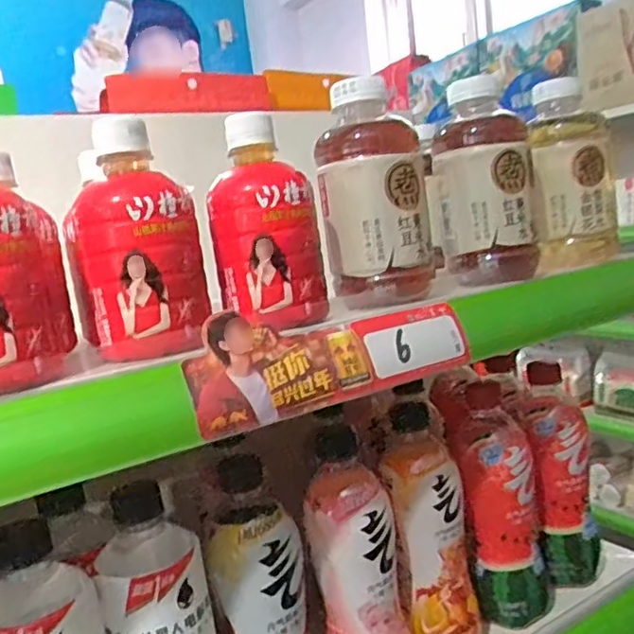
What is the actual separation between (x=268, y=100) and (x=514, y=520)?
551mm

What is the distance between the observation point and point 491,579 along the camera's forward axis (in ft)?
1.76

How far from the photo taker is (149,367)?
330 mm

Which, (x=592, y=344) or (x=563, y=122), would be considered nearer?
(x=563, y=122)

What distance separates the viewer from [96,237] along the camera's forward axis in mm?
352

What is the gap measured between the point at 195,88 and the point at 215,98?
0.03 meters

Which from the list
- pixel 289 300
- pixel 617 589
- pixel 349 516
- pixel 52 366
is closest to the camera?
pixel 52 366

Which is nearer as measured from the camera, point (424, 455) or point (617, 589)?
point (424, 455)

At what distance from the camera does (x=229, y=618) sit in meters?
0.42

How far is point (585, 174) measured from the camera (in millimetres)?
512

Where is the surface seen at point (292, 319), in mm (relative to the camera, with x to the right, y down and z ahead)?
(-15, 1, 384)

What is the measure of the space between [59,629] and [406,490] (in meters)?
0.26

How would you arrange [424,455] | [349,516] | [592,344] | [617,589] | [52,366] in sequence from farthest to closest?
1. [592,344]
2. [617,589]
3. [424,455]
4. [349,516]
5. [52,366]

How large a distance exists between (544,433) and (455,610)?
0.555 ft

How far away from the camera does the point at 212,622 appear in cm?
41.6

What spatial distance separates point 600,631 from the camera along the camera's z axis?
1.871 feet

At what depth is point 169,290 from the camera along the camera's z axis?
1.144 feet

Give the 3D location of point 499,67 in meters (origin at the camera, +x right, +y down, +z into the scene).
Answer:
(0.643, -0.880, 2.220)

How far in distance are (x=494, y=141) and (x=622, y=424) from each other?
1.70 metres

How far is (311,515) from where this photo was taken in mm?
459

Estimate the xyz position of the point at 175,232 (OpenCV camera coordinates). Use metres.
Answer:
(-0.079, -0.047, 0.350)

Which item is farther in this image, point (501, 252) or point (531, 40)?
point (531, 40)

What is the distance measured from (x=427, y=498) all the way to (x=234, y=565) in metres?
0.16
